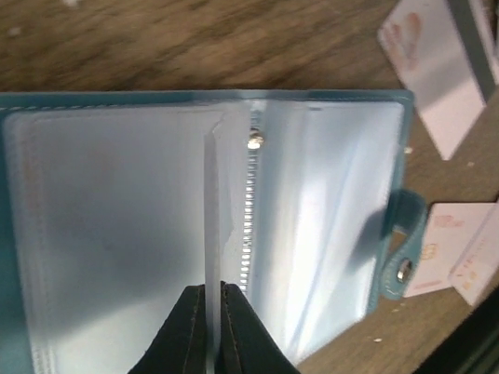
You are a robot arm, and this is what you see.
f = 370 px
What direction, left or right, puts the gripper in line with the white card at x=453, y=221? right
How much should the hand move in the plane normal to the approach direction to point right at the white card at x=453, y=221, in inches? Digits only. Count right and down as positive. (5.3, 1.4)
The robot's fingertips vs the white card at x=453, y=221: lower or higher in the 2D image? lower
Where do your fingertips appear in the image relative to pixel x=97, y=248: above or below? below
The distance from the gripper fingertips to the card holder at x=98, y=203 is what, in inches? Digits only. 1.6
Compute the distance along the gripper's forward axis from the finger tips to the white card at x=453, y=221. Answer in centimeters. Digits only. 9.8
